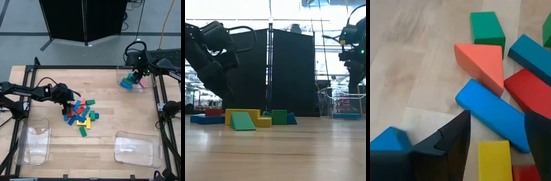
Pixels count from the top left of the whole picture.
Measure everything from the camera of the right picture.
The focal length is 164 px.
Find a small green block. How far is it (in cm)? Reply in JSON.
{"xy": [489, 29], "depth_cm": 16.2}
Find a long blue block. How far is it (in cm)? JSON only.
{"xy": [493, 115], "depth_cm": 13.4}
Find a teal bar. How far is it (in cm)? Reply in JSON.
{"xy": [545, 63], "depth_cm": 15.6}
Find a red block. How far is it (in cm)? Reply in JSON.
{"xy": [540, 96], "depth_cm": 14.3}
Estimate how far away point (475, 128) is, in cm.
14.3
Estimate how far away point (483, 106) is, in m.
0.136
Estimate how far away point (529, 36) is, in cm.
18.3
